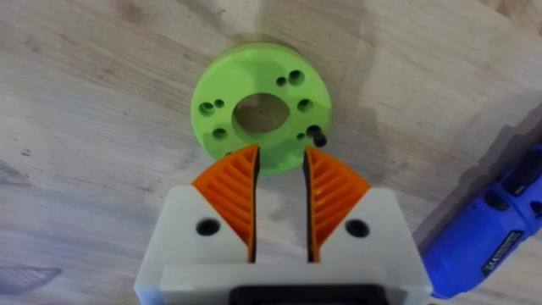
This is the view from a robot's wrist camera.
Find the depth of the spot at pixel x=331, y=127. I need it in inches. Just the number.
8.7
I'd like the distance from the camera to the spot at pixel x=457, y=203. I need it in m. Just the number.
0.266
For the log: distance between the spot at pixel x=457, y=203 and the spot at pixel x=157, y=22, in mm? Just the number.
270
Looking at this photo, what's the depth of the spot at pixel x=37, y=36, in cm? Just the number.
18.2
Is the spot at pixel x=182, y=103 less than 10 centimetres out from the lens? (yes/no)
No.
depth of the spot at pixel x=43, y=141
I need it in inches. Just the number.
8.6
